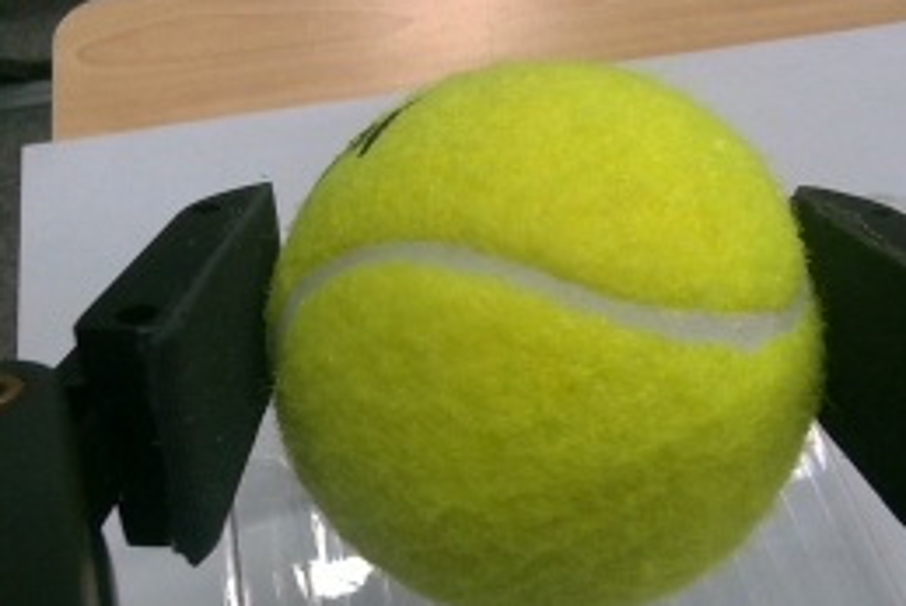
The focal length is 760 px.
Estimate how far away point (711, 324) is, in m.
0.079
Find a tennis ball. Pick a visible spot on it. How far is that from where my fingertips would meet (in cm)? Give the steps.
Where the fingertips would meet: at (516, 272), depth ≈ 10.8 cm
Tennis ball: at (540, 313), depth ≈ 7.6 cm
Ahead = object depth − fingertip depth = 7.6 − 10.8 = -3.2 cm
Right of the fingertips ≈ 0.1 cm
Down from the fingertips ≈ 0.5 cm
Total distance = √(ahead² + right² + down²) = √((-3.2)² + 0.1² + 0.5²) = 3.2 cm
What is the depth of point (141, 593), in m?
0.185
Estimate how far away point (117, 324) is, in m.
0.074
